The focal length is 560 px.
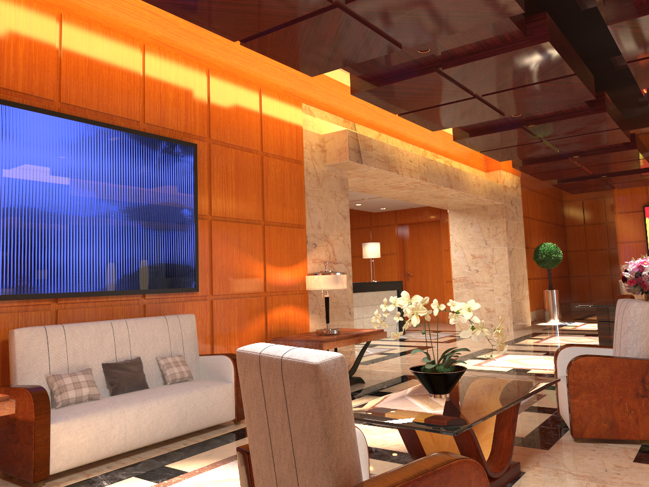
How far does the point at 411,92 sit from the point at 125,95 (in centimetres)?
309

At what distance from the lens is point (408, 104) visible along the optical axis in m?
6.80

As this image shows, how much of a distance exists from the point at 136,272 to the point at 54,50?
6.33 feet

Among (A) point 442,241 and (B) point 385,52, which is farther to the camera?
(A) point 442,241

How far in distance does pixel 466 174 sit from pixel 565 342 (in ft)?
11.3

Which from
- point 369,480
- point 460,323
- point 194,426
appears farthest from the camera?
point 460,323

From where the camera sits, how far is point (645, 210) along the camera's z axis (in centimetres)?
1474

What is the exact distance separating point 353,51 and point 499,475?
145 inches

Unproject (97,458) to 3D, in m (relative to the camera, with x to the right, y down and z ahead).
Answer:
(-1.50, 1.56, 3.71)

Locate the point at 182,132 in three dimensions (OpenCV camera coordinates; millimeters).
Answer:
(-1394, -867, 5527)

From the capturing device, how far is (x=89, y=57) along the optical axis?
475 centimetres

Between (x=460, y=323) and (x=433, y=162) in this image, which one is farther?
(x=460, y=323)

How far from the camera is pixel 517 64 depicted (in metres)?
5.66

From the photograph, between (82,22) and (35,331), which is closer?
(35,331)

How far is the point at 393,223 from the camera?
15362 mm

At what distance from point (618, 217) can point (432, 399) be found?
1409 centimetres

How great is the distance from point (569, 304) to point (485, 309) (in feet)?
22.3

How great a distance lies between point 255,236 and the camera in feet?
20.4

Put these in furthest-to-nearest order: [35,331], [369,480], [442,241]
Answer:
[442,241] > [35,331] > [369,480]

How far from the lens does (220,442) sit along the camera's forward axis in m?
4.24

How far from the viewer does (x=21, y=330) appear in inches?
152

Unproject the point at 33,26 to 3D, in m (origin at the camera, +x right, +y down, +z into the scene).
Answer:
(-2.27, -1.52, 4.38)

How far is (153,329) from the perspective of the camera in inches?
184
